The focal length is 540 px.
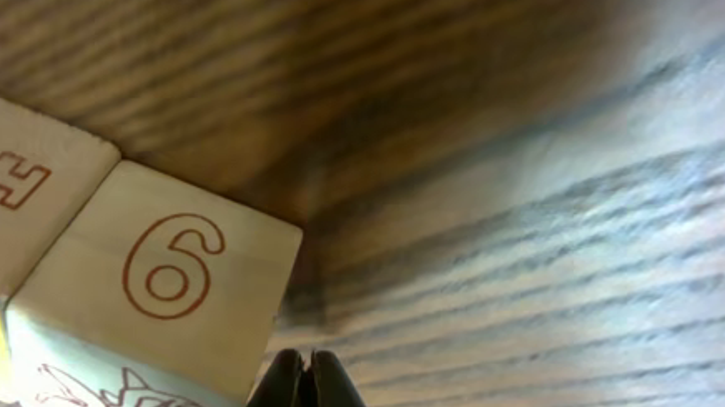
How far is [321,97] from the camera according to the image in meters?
0.070

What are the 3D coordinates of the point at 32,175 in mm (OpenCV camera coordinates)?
(-49, -4, 75)

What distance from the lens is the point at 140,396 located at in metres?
0.074

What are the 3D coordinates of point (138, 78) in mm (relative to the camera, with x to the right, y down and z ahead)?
(-31, -17, 72)

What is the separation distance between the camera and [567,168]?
0.234 ft

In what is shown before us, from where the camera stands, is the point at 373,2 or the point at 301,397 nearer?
the point at 373,2

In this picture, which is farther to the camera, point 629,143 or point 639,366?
point 639,366

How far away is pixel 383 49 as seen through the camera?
0.064 meters

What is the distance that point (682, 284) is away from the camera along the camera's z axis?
0.269 feet

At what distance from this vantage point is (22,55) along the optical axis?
0.236ft

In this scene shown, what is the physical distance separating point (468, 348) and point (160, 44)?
72 millimetres

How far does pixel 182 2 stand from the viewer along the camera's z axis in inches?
2.51

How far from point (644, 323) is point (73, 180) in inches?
3.51

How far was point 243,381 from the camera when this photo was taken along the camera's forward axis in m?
0.069

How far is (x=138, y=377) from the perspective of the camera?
7.0 centimetres

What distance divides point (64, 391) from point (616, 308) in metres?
0.085

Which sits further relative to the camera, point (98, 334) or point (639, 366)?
point (639, 366)

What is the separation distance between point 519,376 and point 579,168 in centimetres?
4.7

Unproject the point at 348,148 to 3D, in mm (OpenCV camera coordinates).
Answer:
(-2, -8, 75)

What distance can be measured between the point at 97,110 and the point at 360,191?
0.135ft
